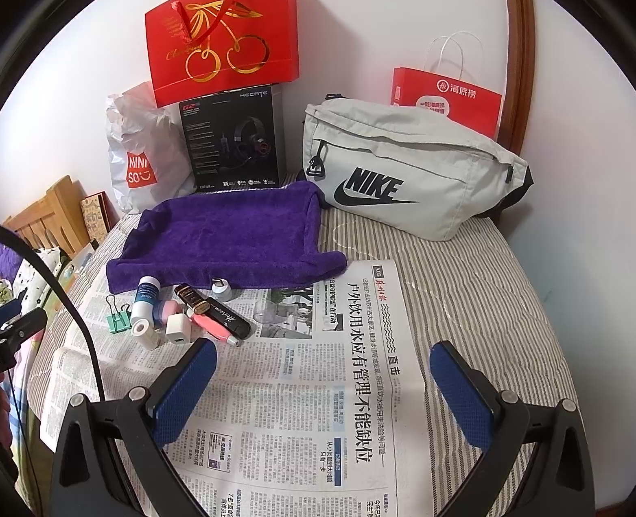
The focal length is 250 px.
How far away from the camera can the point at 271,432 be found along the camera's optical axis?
7.47 inches

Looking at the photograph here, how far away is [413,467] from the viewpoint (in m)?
0.16

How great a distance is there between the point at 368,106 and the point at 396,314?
0.35m

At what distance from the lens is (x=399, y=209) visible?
0.39 meters

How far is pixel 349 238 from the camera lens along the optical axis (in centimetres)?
40.4

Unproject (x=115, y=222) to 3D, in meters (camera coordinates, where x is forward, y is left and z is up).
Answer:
(0.716, 0.770, 0.149)

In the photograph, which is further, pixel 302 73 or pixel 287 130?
pixel 287 130

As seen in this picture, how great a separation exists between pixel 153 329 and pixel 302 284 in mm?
207

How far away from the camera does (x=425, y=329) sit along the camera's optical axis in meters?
0.27

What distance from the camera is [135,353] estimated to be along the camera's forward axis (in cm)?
24.3

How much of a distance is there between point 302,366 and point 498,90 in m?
0.73

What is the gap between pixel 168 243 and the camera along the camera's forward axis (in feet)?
1.33

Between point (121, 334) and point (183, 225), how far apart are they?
0.820ft

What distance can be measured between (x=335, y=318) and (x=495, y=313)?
0.749 feet

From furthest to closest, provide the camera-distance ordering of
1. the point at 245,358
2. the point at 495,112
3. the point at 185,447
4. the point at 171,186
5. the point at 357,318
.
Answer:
1. the point at 171,186
2. the point at 495,112
3. the point at 357,318
4. the point at 245,358
5. the point at 185,447

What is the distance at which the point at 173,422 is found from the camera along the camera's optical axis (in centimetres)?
6.1

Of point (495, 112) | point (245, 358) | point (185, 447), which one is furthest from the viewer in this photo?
point (495, 112)

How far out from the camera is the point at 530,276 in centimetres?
45.1

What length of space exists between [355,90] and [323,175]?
9.66 inches

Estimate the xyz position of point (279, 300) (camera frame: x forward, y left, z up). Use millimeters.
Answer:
(311, 48, -53)

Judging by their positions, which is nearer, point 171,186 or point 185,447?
point 185,447

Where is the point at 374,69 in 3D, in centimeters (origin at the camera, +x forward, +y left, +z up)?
(42.9, -12.2, 42.0)

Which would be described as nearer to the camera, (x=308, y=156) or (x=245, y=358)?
(x=245, y=358)
